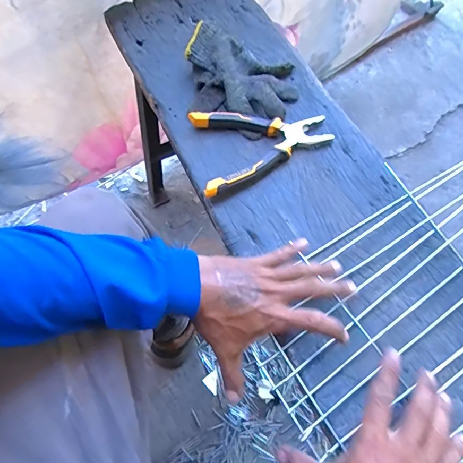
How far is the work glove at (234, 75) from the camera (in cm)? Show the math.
Opposite edges: (188, 41), (296, 101)
Real span across the view ≈ 18.2 cm
Span in the image = √((296 - 188)² + (101 - 41)²) = 124 px
Focal length ≈ 390 px
Depth = focal length · real span / span in the image = 390 · 18.2 / 124 = 57.2 cm
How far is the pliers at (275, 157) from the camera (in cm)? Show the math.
Opposite edges: (187, 114), (333, 138)
Real span across the view ≈ 20.1 cm
Span in the image = √((333 - 187)² + (138 - 114)²) = 148 px
Depth = focal length · real span / span in the image = 390 · 20.1 / 148 = 53.0 cm
